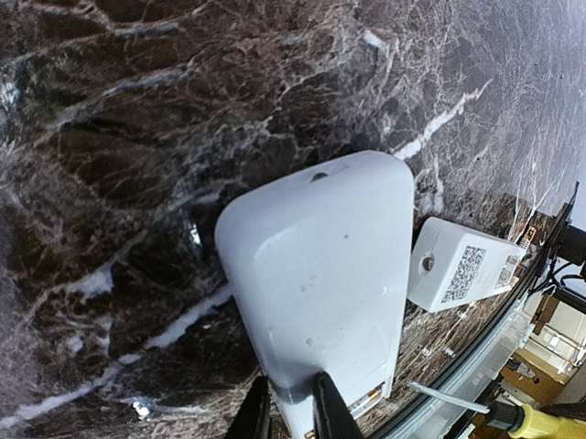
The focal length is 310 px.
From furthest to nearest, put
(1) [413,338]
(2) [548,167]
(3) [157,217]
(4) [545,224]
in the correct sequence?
(4) [545,224], (2) [548,167], (1) [413,338], (3) [157,217]

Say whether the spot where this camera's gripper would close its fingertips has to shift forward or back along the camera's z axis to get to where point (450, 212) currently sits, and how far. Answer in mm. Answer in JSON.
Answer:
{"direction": "forward", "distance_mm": 40}

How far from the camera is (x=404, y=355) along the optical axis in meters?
0.168

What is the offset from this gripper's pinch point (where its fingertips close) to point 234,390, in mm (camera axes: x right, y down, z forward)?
(-20, 6, 6)

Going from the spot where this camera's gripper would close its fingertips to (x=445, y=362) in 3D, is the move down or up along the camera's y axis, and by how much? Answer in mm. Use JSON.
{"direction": "down", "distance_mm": 74}

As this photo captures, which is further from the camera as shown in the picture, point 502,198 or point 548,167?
point 548,167

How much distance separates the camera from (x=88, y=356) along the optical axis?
0.064m

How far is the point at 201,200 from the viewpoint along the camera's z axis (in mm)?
68

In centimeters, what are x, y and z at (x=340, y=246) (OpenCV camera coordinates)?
(1.2, 0.6, 7.0)

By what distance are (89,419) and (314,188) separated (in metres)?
0.095

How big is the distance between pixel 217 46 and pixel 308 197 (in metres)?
0.037

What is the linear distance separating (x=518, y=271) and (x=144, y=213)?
38.2cm

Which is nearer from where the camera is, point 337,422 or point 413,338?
point 337,422

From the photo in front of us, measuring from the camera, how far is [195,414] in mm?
93

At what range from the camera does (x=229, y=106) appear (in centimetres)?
6.3

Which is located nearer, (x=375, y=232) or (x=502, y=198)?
(x=375, y=232)

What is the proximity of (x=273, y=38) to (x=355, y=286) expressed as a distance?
64 millimetres

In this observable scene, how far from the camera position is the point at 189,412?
0.091m

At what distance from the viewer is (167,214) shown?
6.5 cm

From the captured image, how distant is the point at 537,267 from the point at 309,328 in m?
0.510

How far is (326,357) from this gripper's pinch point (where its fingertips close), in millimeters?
18

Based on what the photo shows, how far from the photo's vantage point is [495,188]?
158mm

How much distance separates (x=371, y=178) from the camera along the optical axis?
2.74 inches

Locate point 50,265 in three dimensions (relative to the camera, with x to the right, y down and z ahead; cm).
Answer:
(-5.0, 1.0, 5.3)

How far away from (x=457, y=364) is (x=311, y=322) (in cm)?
28.6

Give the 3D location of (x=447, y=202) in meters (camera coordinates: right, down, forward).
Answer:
(0.072, -0.008, 0.128)

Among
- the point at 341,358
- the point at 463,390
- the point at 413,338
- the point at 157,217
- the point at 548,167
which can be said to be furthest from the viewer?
the point at 463,390
